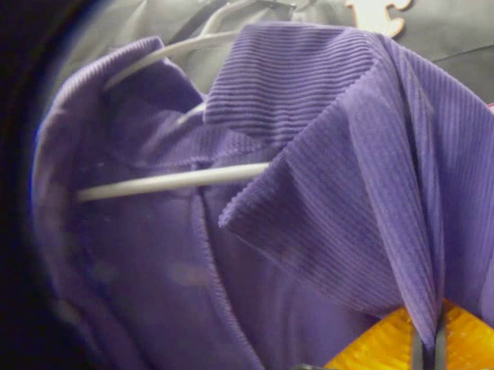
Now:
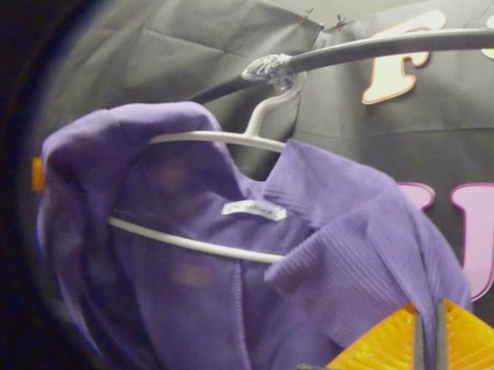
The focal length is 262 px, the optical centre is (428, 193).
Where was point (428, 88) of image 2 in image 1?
[420, 24]
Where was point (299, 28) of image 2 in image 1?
[270, 12]
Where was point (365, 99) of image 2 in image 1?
hidden
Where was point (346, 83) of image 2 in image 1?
hidden
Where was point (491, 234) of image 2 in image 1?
out of view
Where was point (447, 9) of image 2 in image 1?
out of view
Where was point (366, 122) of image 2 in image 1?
hidden
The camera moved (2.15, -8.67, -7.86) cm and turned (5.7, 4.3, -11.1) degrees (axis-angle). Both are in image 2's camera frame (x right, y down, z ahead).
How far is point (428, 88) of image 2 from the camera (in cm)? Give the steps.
Same point in image 1: (420, 24)
Lens distortion: too large to triangulate
Estimated depth ≈ 58.3 cm
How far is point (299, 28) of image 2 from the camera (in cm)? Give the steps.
Same point in image 1: (270, 12)
Lens distortion: too large to triangulate
Estimated depth ≈ 68.6 cm
